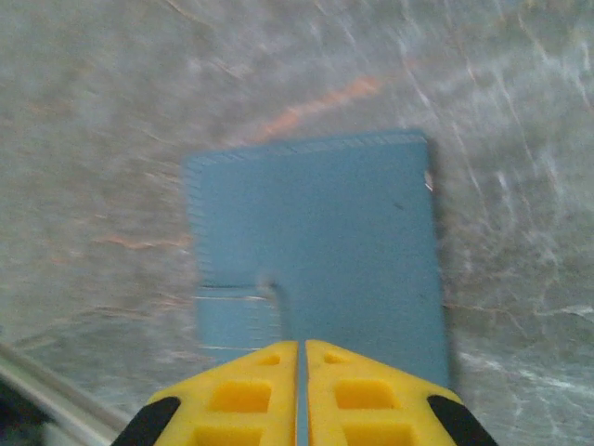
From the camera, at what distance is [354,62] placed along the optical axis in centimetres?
13.3

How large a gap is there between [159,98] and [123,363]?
0.16m

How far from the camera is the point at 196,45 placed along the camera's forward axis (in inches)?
6.64

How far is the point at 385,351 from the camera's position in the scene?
0.420ft

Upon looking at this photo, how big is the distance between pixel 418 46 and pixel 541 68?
0.04m

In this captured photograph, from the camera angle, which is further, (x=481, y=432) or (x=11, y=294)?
(x=11, y=294)

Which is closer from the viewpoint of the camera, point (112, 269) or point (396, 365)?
point (396, 365)

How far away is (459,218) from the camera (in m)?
0.12

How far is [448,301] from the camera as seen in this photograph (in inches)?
4.94

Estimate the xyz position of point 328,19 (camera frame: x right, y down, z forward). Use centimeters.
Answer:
(1.0, -7.6, 13.6)

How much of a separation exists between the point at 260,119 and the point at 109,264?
0.14m

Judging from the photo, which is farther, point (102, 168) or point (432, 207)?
point (102, 168)

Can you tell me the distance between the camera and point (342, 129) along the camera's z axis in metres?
0.14

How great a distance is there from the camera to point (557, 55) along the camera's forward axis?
0.341 ft

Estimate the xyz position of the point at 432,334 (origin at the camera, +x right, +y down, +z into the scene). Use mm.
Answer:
(46, 40, 125)

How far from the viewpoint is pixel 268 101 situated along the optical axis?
6.00 inches

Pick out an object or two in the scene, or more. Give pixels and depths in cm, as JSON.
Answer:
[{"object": "card holder", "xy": [353, 242], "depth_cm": 13.1}]

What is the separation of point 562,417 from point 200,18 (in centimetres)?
20.8
